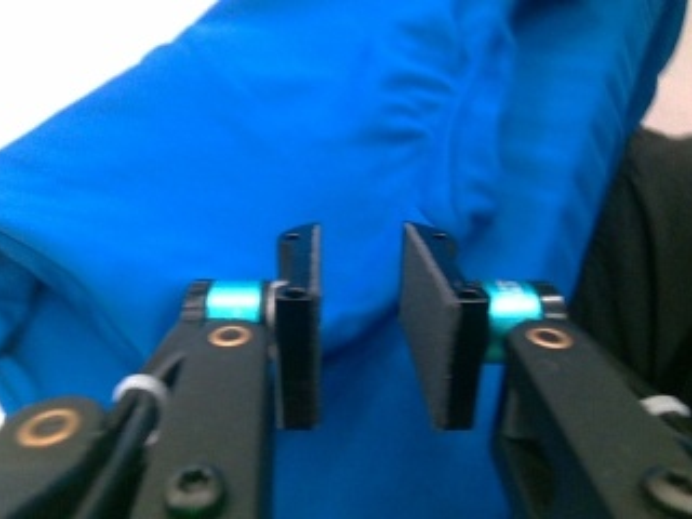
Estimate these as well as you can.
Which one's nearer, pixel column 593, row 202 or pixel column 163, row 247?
Pixel column 163, row 247.
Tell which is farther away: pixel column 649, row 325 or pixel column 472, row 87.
Pixel column 649, row 325.
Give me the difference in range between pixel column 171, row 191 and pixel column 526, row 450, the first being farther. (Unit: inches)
2.9 inches.
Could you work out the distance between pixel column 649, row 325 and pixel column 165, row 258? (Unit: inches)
11.8 inches.
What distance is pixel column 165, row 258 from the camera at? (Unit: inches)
5.2 inches.
